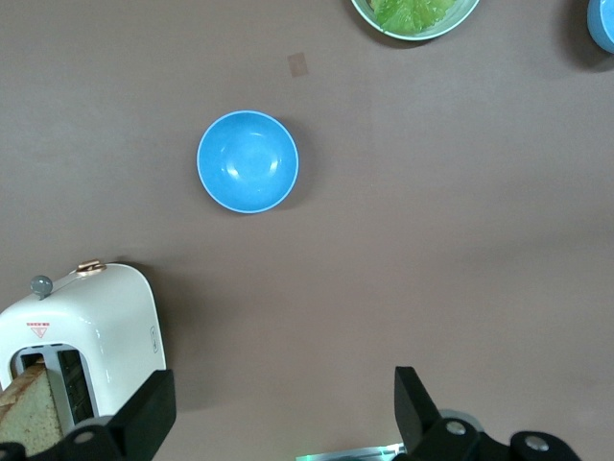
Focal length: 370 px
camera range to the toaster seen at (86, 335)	42 centimetres
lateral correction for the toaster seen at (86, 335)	left
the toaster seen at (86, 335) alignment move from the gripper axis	25 centimetres to the left and 8 centimetres down
